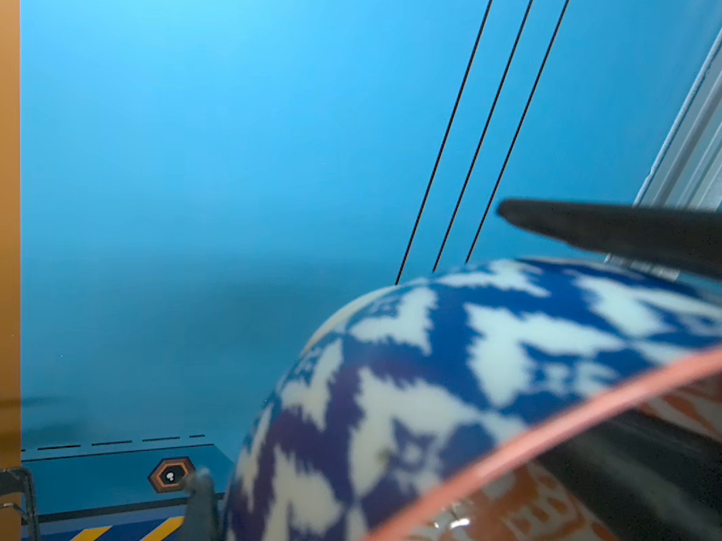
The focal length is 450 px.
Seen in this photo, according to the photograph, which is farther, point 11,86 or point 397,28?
point 397,28

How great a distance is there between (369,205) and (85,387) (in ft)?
0.91

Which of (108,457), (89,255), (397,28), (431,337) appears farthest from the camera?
(108,457)

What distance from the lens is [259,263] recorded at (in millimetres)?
366

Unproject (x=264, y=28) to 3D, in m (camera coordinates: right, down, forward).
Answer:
(-0.064, -0.151, 0.289)

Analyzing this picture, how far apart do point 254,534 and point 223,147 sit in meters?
0.28

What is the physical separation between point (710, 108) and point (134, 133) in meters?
0.53

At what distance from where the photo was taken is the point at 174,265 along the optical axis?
32.7 centimetres

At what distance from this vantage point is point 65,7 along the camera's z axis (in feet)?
0.73

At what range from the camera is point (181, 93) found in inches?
10.90

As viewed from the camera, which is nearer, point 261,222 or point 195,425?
point 261,222

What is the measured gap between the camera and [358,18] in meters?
0.32

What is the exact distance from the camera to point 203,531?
7.0 centimetres

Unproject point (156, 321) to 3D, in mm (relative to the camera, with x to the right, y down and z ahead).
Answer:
(-164, 39, 340)

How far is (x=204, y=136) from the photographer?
298mm

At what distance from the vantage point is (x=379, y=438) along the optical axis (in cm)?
6.0

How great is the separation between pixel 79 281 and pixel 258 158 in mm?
158

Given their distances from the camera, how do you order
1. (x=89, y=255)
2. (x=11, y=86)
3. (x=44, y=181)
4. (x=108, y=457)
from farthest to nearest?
1. (x=108, y=457)
2. (x=89, y=255)
3. (x=44, y=181)
4. (x=11, y=86)

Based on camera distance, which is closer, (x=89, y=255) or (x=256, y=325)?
(x=89, y=255)

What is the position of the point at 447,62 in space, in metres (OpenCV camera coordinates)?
(0.062, -0.151, 0.375)

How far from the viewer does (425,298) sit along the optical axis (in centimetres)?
7.8

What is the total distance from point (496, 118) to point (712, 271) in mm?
375
